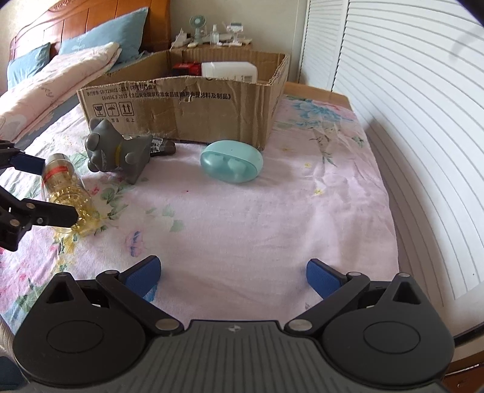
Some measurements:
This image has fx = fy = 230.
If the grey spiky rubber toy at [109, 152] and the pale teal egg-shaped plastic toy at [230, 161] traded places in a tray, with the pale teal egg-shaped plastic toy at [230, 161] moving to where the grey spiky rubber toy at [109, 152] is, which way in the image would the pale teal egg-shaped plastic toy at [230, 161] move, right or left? left
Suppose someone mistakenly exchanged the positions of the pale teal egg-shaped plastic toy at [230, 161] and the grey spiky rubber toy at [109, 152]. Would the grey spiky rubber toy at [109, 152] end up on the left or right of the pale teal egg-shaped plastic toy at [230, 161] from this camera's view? right
